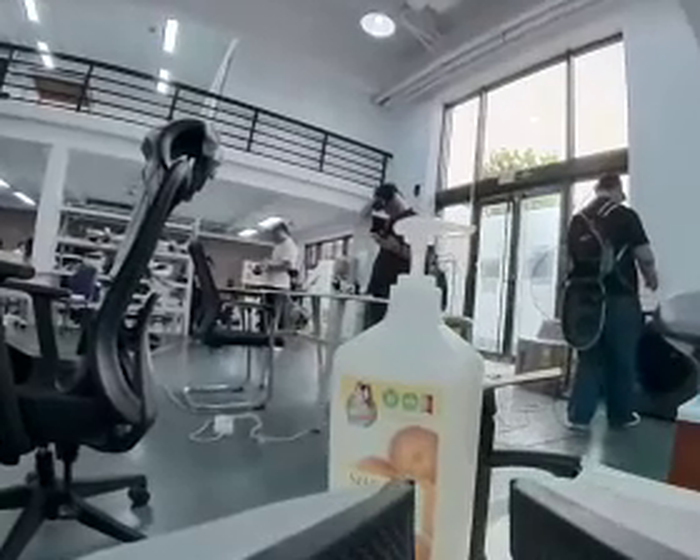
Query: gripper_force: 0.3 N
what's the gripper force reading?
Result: 0.3 N
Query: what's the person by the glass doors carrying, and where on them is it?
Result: There's a backpack on the person's back.
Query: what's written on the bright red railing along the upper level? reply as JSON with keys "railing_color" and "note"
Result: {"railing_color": "black", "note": "the upper-level railing is black, not red, and no writing is visible on it"}
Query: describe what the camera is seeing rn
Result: A white pump bottle with an orange fruit label sits up close in front of the gripper, in a high-ceilinged workspace with office chairs, desks, a few people and tall glass doors.
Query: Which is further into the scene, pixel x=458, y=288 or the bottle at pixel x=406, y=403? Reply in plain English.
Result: When pixel x=458, y=288 and the bottle at pixel x=406, y=403 are compared by camera distance, the farther is pixel x=458, y=288.
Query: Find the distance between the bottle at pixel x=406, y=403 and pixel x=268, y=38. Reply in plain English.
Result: The distance of the bottle at pixel x=406, y=403 from pixel x=268, y=38 is about 716 cm.
